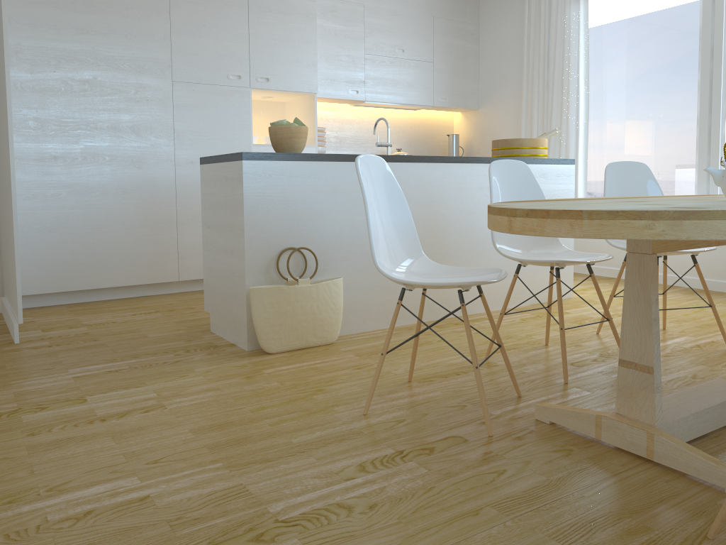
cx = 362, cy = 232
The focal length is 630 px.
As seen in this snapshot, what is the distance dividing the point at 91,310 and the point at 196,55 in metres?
1.95

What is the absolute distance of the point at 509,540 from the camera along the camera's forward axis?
54.7 inches

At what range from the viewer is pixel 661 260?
4.86 metres

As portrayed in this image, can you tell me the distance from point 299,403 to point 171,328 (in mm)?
1504

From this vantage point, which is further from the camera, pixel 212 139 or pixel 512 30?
pixel 512 30

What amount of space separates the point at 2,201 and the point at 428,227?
254 centimetres

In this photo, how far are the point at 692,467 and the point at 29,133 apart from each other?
4046 mm

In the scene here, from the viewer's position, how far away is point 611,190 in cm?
326

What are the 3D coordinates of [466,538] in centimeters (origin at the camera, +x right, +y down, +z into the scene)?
(23, 68, 140)

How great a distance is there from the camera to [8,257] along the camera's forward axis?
3.60m

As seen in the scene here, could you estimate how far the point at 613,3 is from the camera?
5199 mm

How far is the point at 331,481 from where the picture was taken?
1.68 meters

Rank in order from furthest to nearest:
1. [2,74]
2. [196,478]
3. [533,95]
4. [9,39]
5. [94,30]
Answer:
[533,95] > [94,30] > [9,39] > [2,74] > [196,478]

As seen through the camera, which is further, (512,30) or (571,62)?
(512,30)

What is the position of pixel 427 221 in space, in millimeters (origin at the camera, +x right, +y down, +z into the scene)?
(370, -67, 3580)

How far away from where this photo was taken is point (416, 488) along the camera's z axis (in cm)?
163

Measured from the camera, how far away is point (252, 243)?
3.00 m

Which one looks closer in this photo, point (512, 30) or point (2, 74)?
point (2, 74)

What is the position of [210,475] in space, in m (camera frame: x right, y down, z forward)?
(-0.42, 0.66, 1.72)

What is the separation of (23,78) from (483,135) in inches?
164

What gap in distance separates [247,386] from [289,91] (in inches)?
123

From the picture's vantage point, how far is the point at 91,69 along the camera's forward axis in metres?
4.22

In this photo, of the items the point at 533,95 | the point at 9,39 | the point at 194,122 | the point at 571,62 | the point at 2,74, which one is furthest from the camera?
the point at 533,95
